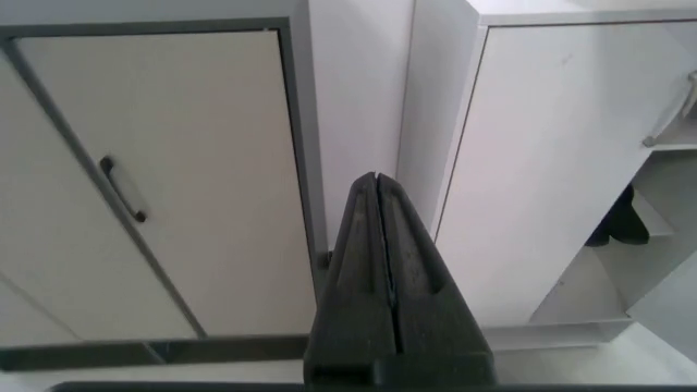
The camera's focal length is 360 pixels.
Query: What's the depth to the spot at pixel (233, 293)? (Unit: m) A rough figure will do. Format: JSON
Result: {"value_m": 0.67}
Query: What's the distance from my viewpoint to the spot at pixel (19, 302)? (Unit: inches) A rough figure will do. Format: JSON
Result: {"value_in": 26}
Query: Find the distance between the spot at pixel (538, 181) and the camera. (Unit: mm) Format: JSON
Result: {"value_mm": 500}
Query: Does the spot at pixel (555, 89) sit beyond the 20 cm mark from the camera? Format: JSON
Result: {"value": true}
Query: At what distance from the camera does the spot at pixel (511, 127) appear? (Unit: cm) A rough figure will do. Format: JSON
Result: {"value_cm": 43}
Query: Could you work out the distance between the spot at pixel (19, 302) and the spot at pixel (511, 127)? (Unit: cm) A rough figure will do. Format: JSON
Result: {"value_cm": 89}
